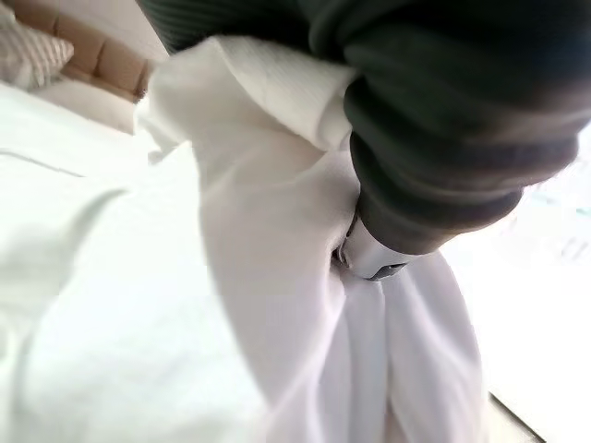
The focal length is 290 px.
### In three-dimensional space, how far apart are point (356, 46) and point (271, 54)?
0.8 inches

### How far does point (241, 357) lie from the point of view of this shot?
2.9 inches

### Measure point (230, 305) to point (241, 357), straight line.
0.5 inches

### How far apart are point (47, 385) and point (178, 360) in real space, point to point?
1.8 inches

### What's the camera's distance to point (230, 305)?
3.0 inches

